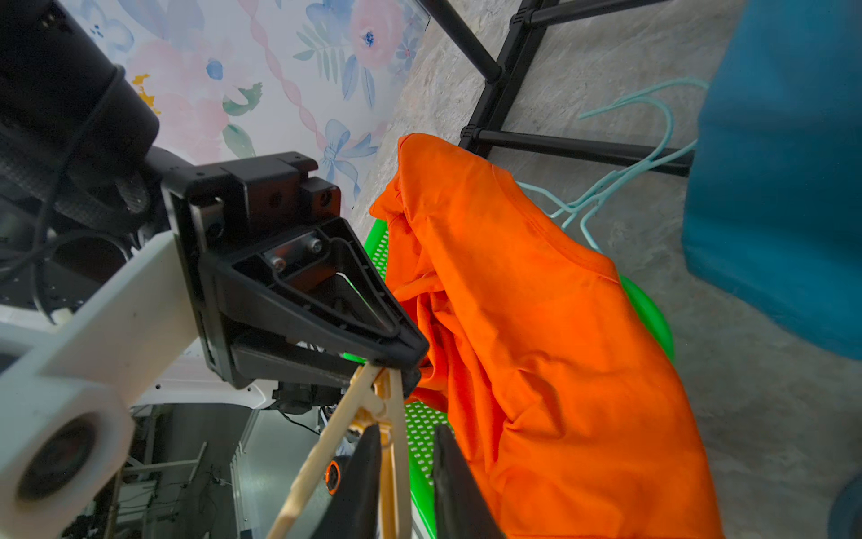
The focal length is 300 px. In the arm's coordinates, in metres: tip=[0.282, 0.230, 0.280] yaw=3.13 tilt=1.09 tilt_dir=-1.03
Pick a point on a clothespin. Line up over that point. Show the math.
Clothespin: pixel (378, 405)
Going straight down, the gripper lands at: (580, 424)
Gap right in the picture ≈ -0.015 m
Gap up in the picture ≈ 0.010 m
Picture right, in the arm's axes = (cos(yaw), sin(yaw)) = (cos(3.13), sin(3.13)) = (-1.000, 0.012)
Picture up, in the arm's axes = (-sin(yaw), cos(yaw)) = (-0.012, -1.000)
Move = gap right · picture right + gap up · picture up = -0.015 · (-1.000, 0.012) + 0.010 · (-0.012, -1.000) = (0.015, -0.010) m
New position = tip + move = (0.282, 0.230) + (0.015, -0.010) = (0.297, 0.220) m
Length of the move = √(0.015² + (-0.010)²) = 0.018 m
Lined up before the move (within 0.02 m)? 0.018 < 0.02, so yes
